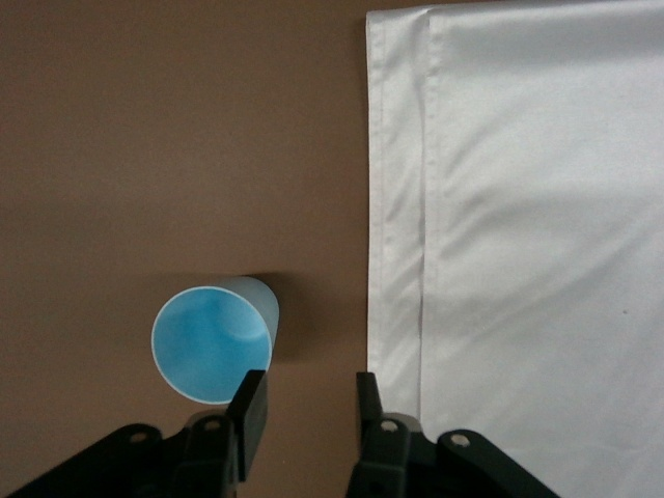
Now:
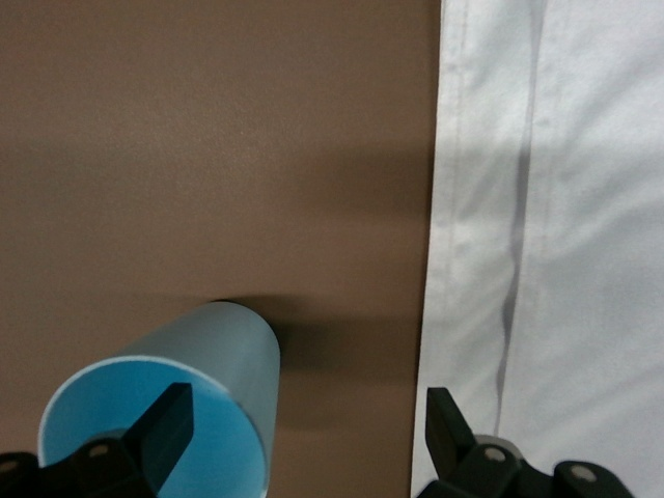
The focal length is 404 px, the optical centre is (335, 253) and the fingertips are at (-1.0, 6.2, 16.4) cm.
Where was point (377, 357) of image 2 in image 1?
[341, 312]
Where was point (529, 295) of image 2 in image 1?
[432, 266]
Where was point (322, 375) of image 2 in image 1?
[306, 324]
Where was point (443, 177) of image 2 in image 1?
[375, 196]
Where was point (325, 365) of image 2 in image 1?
[308, 318]
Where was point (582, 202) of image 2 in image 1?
[459, 208]
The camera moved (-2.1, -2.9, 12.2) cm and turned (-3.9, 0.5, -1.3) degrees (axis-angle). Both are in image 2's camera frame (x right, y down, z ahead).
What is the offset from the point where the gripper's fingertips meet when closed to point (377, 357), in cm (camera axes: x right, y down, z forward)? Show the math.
Match in image 1: (341, 312)
Lens distortion: small
Without the rotation = (341, 312) rotated by (3.9, -0.5, 1.3) degrees = (336, 284)
Parallax in y = 284 - 357 = -73 px
Pixels from centre = 284 - 253 = 31 px
Depth = (focal length * move down - pixels from centre * move ahead) / parallax = (404 * (-2.9) - 31 * 12.2) / (-73) = (-1171.6 - 378.2) / (-73) = -1549.8 / (-73) = 21.2 cm
Right of the camera = (x - centre x) * depth / focal length = (377 - 335) * 21.2 / 404 = 2.2 cm
Down from the camera = (y - centre y) * depth / focal length = (357 - 253) * 21.2 / 404 = 5.5 cm
From the fingertips = (right, down, depth) - fingertips = (2.2, 5.5, 21.2) - (-1.0, 6.2, 16.4) = (3.2, -0.7, 4.8) cm
Between the fingers? no
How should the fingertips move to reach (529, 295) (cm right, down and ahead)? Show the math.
Match in image 1: (432, 266)
Lens distortion: small
Without the rotation = (432, 266) rotated by (3.9, -0.5, 1.3) degrees = (428, 241)
Parallax in x = 428 - 529 = -101 px
Pixels from centre = 428 - 335 = 93 px
Depth = (focal length * move right - pixels from centre * move ahead) / parallax = (404 * (-2.1) - 93 * 12.2) / (-101) = (-848.4 - 1134.6) / (-101) = -1983 / (-101) = 19.6 cm
Right of the camera = (x - centre x) * depth / focal length = (529 - 335) * 19.6 / 404 = 9.4 cm
Down from the camera = (y - centre y) * depth / focal length = (295 - 253) * 19.6 / 404 = 2.0 cm
From the fingertips = (right, down, depth) - fingertips = (9.4, 2.0, 19.6) - (-1.0, 6.2, 16.4) = (10.4, -4.2, 3.2) cm
Between the fingers? no
